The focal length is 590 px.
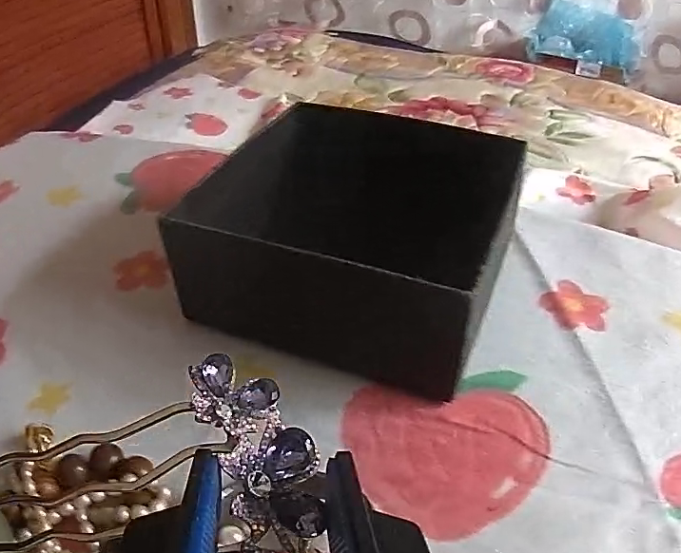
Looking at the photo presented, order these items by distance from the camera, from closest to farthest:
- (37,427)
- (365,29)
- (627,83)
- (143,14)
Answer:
1. (37,427)
2. (143,14)
3. (627,83)
4. (365,29)

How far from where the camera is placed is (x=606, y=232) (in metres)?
0.31

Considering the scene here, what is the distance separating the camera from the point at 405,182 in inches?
11.93

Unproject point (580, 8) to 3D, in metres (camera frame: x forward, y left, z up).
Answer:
(1.725, -0.830, 0.916)

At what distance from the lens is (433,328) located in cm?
19.9

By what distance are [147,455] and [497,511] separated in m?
0.13

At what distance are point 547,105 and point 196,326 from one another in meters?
1.10

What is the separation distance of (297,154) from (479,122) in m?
0.87

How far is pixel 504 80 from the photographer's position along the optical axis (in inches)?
48.78

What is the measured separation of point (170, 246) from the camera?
0.23m

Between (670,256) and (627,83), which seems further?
(627,83)

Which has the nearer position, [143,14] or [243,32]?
[143,14]

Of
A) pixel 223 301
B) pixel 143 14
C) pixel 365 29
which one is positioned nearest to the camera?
pixel 223 301

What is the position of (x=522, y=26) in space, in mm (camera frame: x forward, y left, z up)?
(1846, -648, 874)

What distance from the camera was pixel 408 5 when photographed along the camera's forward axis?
1.94 meters

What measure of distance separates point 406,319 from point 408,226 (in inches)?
4.56

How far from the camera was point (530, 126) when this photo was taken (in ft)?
3.54

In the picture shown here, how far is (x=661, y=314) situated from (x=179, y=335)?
232 millimetres

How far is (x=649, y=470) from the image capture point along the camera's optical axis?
19.3 centimetres

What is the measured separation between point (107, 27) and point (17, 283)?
1063mm

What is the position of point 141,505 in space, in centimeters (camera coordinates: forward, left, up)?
(17.3, 6.4, -7.5)

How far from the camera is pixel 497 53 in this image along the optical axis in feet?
6.34

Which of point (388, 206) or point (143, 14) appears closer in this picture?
point (388, 206)
